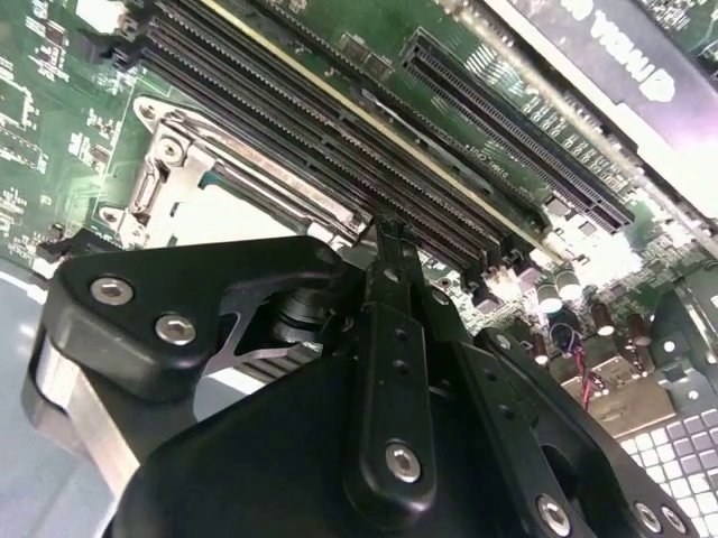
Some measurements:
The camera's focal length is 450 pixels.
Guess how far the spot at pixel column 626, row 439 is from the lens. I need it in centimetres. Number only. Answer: 17.1
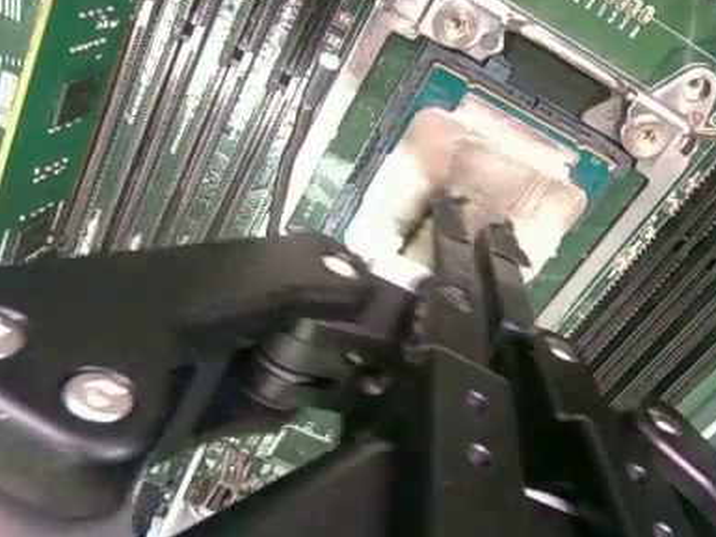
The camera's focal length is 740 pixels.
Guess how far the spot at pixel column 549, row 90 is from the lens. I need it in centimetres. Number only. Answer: 15.0
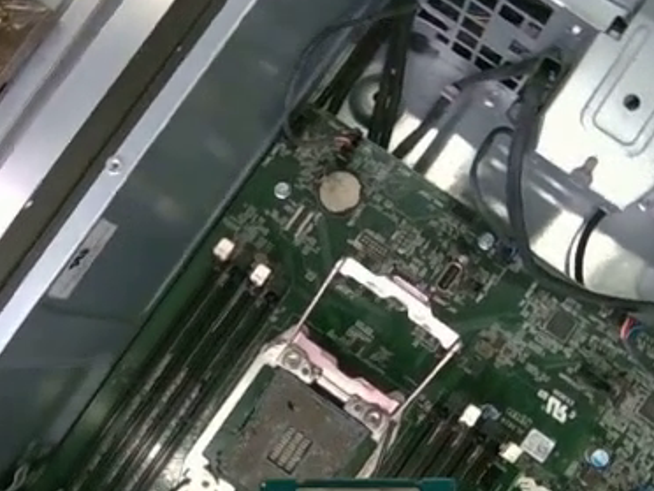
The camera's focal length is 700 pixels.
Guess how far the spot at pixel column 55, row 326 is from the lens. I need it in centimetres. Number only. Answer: 23.8
